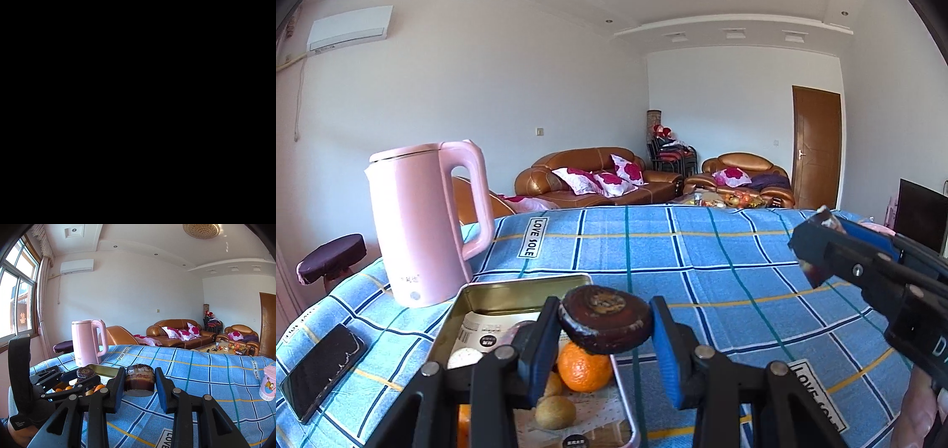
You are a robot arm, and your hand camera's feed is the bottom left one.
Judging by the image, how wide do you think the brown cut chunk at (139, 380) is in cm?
3.0 cm
